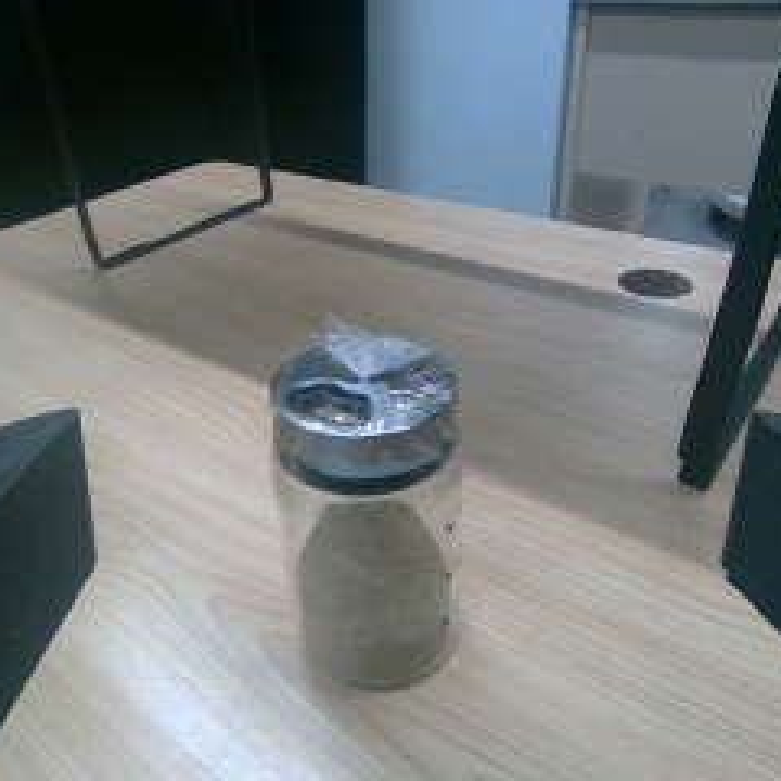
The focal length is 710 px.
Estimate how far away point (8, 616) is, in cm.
7.3
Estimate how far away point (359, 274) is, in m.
0.625
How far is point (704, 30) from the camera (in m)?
1.425
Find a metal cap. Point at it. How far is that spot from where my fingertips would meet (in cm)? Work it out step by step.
Where the fingertips would meet: at (400, 433), depth ~ 11.2 cm
Metal cap: at (366, 444), depth ~ 21.9 cm
Ahead = object depth - fingertip depth = 21.9 - 11.2 = 10.7 cm
Right of the fingertips ~ -0.2 cm
Down from the fingertips ~ 0.9 cm
Straight-line distance = sqrt(ahead**2 + right**2 + down**2) = sqrt(10.7**2 + (-0.2)**2 + 0.9**2) = 10.7 cm
